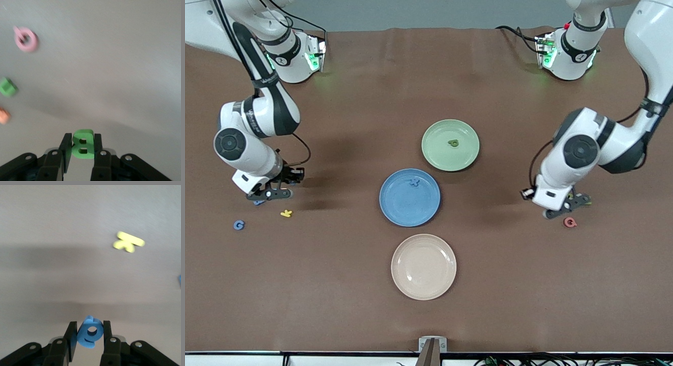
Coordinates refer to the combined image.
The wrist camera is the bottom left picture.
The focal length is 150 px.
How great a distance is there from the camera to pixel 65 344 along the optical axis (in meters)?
0.115

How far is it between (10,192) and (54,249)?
0.085m

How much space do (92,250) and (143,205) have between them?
0.087 m

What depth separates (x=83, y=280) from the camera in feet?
0.682

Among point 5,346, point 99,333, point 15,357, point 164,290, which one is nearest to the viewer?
point 15,357

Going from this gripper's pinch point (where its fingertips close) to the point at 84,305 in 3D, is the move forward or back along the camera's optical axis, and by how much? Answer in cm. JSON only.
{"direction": "forward", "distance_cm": 5.3}

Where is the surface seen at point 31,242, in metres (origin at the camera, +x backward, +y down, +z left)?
(-0.197, -0.043, 0.078)

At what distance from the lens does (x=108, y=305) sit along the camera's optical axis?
0.710ft

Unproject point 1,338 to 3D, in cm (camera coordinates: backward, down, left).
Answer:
(-23.4, 9.9, 13.9)

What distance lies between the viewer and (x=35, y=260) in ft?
0.665

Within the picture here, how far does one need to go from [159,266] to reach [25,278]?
0.619 feet

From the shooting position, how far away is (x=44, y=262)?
0.203 metres

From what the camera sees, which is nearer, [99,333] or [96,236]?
[99,333]

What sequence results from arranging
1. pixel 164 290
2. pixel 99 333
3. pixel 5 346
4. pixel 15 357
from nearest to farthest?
pixel 15 357, pixel 99 333, pixel 164 290, pixel 5 346

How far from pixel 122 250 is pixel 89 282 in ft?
0.207

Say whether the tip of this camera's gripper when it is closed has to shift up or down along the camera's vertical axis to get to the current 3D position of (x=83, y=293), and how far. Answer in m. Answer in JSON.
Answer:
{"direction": "up", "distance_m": 0.035}

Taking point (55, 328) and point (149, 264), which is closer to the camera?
point (149, 264)

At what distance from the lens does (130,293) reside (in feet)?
0.693

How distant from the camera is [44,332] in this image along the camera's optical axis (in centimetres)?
23.0

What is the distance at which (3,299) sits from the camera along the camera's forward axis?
0.715ft

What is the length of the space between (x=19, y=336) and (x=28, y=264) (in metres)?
0.118

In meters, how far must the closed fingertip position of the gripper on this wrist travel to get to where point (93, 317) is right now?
0.058

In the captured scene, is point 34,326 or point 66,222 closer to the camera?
point 66,222

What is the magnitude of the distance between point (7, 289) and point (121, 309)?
0.168 meters

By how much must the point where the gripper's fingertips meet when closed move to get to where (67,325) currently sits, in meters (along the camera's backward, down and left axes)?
(-0.062, 0.016, 0.034)

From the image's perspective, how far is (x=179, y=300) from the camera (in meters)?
0.212

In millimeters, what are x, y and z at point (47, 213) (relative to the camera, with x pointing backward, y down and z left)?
(-188, -78, 54)
